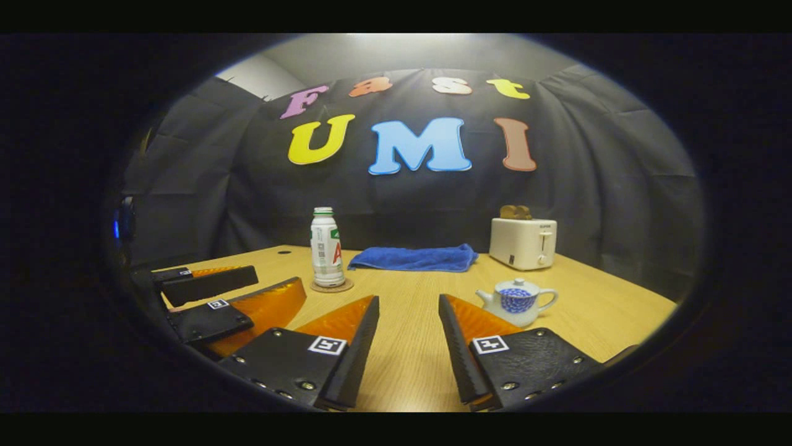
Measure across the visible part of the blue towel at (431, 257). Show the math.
Actual span ≈ 37.1 cm
Edge pixels: (353, 257), (477, 257)
Apparent span = 477 − 353 = 124 px
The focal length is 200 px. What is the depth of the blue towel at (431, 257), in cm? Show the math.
Depth = focal length × actual span ÷ apparent span = 200 × 37.1 ÷ 124 = 59.8 cm
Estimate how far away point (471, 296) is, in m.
0.327
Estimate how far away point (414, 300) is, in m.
0.325
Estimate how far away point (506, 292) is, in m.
0.204
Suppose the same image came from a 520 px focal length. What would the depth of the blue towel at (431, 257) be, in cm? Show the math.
Depth = focal length × actual span ÷ apparent span = 520 × 37.1 ÷ 124 = 155.6 cm
